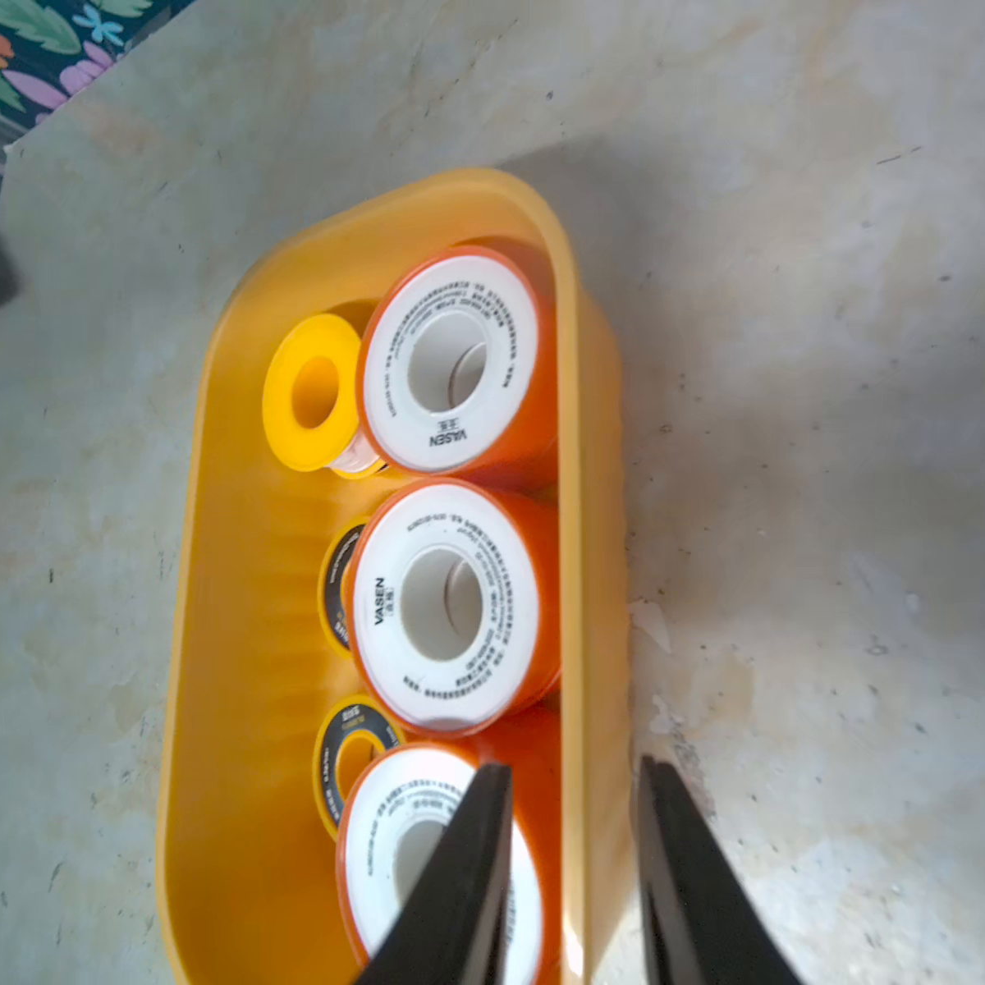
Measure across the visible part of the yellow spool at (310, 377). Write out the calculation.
Physical span ~ 5.4 cm
Edge pixels: (300, 322), (327, 467)
Span in the image = sqrt((327 - 300)**2 + (467 - 322)**2) = 147 px
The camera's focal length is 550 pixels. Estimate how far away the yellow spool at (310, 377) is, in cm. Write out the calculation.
Distance from the camera = focal length * physical span / span in the image = 550 * 5.4 / 147 = 20.2 cm
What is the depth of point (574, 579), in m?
0.13
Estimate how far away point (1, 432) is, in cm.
46.7
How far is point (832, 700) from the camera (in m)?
0.16
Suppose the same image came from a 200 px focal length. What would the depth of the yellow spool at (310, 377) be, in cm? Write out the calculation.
Distance from the camera = focal length * physical span / span in the image = 200 * 5.4 / 147 = 7.3 cm
